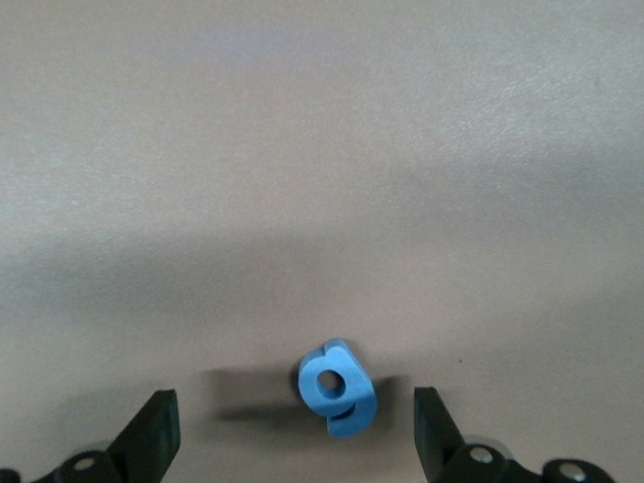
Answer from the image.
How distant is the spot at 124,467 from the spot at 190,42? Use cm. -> 13.7
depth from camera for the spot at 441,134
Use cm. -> 15.3
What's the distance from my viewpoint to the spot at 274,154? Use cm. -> 15.4
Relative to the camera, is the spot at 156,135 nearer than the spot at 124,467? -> No.
